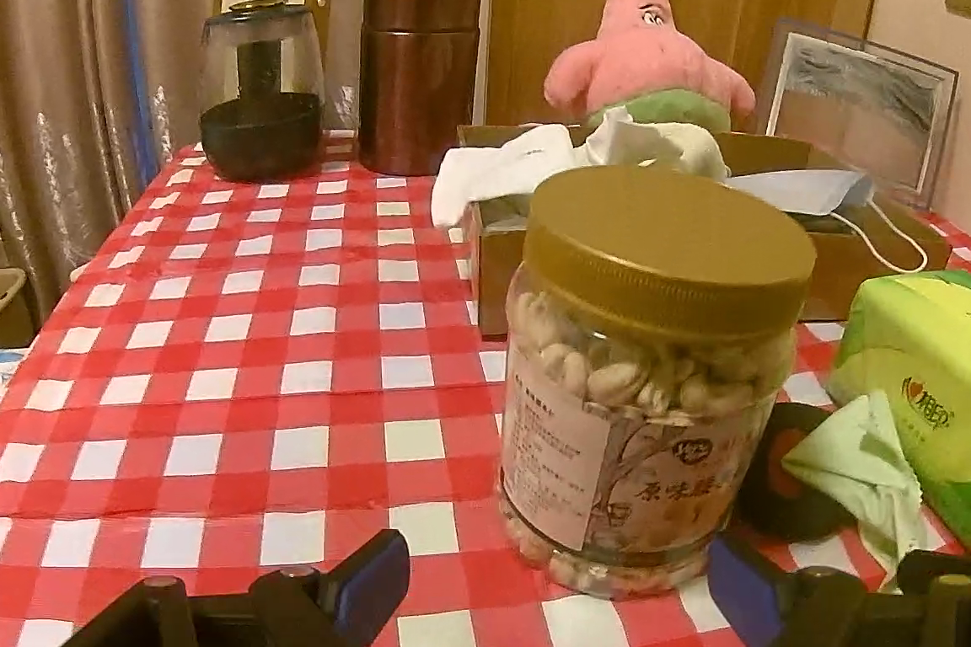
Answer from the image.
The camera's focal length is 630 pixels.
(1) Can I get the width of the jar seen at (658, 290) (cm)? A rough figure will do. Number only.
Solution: 9
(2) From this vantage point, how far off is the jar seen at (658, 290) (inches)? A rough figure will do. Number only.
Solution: 6
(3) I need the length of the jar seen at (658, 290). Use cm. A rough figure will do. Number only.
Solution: 16
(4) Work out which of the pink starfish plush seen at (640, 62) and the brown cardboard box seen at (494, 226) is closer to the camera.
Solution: brown cardboard box
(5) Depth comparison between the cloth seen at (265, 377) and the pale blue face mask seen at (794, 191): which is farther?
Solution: pale blue face mask
